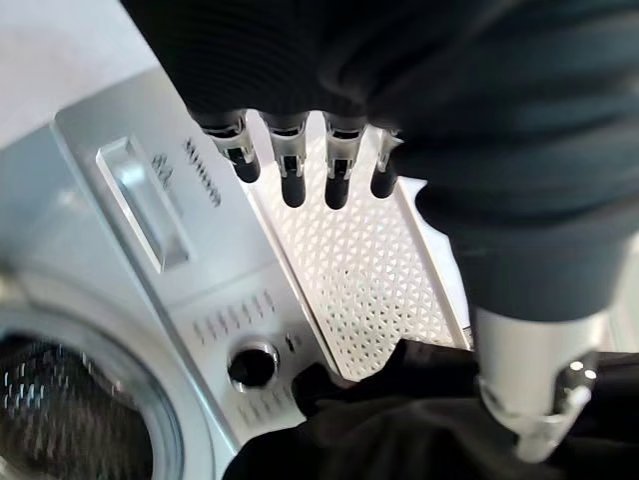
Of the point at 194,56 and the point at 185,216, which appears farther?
the point at 185,216

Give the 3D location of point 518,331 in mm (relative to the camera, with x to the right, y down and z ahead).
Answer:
(49, 19, 80)

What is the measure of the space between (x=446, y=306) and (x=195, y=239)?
286 millimetres

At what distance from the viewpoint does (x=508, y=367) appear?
8.8 centimetres

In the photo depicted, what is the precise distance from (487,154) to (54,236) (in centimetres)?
39.3

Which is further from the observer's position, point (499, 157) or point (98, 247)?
point (98, 247)

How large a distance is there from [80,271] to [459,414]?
361mm

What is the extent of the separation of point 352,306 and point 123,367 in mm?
258

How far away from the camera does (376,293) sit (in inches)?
14.04

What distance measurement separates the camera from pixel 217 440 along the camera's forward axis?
0.353 metres

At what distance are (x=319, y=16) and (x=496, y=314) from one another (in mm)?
78

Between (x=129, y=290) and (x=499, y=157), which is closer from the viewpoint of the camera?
(x=499, y=157)

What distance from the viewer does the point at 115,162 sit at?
306 mm

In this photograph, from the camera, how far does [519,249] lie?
0.066 metres

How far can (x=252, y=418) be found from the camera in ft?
1.155

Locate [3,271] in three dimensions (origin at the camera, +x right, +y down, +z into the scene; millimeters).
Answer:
(-326, 13, 311)

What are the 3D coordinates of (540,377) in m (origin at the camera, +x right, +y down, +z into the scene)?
(0.058, 0.032, 0.084)

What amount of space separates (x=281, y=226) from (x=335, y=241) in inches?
2.56

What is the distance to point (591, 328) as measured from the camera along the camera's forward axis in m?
0.075

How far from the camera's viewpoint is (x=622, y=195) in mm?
58

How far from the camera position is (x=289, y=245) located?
0.355m

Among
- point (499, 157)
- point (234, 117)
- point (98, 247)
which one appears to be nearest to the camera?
point (499, 157)

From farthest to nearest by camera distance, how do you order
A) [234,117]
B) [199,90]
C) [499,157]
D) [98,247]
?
[98,247]
[234,117]
[199,90]
[499,157]
